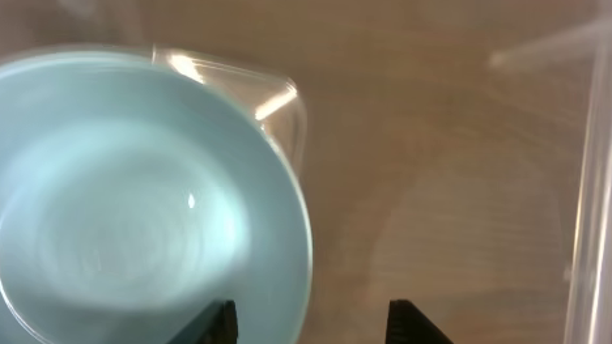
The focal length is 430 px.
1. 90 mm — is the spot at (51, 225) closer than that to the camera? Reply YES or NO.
NO.
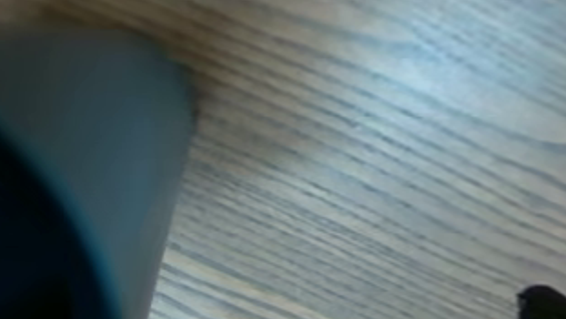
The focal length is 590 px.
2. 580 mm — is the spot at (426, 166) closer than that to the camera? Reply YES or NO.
YES.
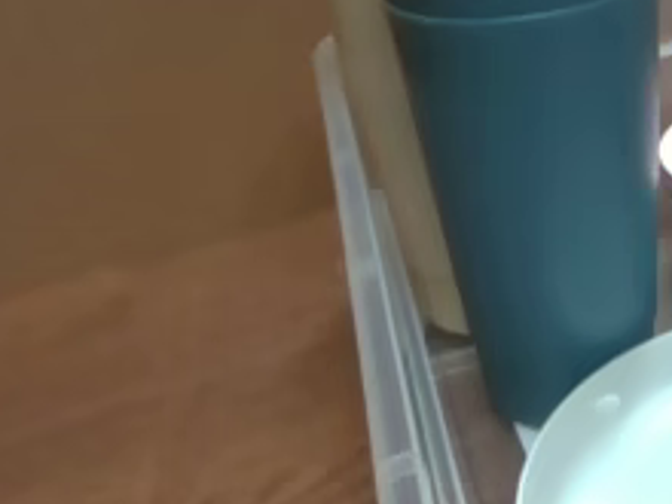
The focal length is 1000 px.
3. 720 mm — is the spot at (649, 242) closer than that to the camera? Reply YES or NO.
YES.
